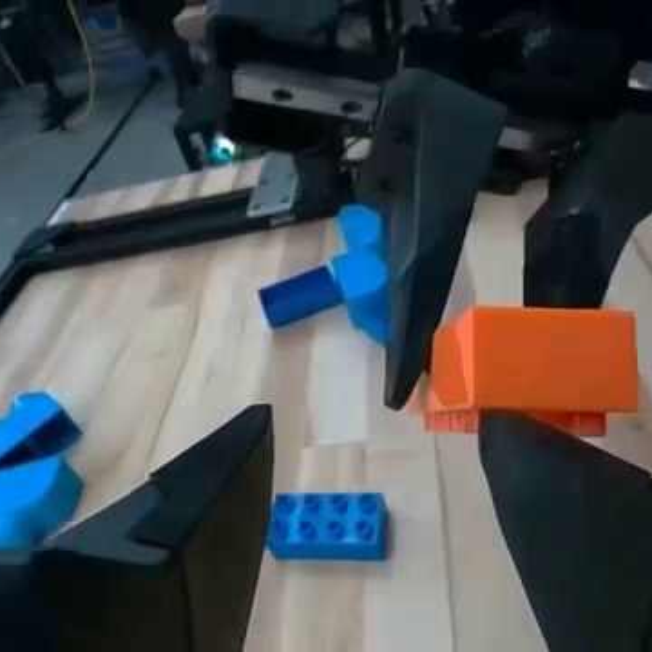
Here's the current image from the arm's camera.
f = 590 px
the blue studded block seen at [361, 268] is the destination; in depth from the camera, the orange block seen at [542, 361] goes farther
In this photo, the way the orange block seen at [542, 361] must go, left or right, to reach the blue studded block seen at [361, 268] is left.
